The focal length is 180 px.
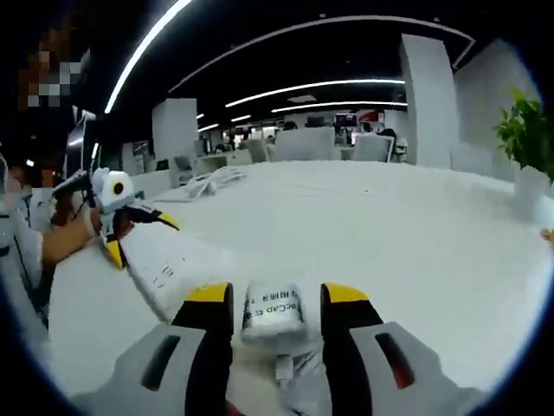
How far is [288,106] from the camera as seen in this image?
4852 millimetres

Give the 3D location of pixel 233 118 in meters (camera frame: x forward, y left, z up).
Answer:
(5.094, 1.341, 2.740)

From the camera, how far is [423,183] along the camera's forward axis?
44.8cm

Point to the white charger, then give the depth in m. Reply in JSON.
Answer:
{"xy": [273, 310], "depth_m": 0.093}

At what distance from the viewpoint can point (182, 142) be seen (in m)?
4.20

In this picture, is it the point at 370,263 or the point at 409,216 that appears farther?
the point at 409,216

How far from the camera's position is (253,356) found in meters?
0.10

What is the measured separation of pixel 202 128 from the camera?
5.16 metres

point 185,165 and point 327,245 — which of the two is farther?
point 185,165

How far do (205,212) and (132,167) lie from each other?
568.5 centimetres

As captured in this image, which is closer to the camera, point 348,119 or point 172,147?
point 172,147

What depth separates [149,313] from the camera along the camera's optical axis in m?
0.13

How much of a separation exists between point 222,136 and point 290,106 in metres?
2.23

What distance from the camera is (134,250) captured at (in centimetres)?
19.4

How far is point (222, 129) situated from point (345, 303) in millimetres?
5979

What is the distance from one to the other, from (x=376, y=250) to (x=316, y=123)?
520.4 centimetres

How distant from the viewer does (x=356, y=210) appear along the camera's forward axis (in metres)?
0.32

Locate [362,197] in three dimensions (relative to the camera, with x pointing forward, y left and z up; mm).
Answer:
(380, -192, 22)
